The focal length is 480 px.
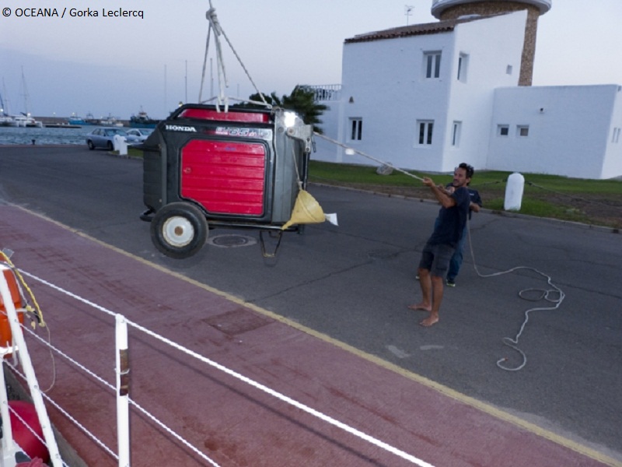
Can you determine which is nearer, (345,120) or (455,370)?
(455,370)

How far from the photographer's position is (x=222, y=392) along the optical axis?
14.2 ft

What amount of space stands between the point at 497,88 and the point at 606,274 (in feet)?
69.0

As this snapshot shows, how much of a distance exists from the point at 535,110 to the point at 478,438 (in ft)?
83.0

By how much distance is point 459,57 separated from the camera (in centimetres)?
2442

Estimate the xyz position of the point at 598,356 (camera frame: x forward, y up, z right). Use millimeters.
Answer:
(5406, -1389, 3237)

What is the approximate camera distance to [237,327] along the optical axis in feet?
18.9

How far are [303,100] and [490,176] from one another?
418 inches

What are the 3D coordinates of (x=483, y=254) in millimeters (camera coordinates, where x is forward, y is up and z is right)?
(9891, -425, 3550)

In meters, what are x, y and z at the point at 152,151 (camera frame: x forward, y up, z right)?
(5.21, 0.89, -1.73)

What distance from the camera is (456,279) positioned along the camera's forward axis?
26.8ft

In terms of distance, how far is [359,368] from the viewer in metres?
4.84

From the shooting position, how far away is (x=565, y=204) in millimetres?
15891

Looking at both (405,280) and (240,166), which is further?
(405,280)

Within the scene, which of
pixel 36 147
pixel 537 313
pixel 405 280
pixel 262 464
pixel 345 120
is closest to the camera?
pixel 262 464

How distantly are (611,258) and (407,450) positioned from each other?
838 centimetres

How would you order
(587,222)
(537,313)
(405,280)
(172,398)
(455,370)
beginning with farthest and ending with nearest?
(587,222) > (405,280) > (537,313) > (455,370) > (172,398)

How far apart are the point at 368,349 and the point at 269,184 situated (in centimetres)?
214

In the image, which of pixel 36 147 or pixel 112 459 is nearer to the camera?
pixel 112 459

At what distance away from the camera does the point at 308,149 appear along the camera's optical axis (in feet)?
18.2

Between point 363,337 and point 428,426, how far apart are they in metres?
1.82

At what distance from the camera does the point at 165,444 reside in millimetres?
3584

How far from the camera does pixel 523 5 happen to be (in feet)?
96.0
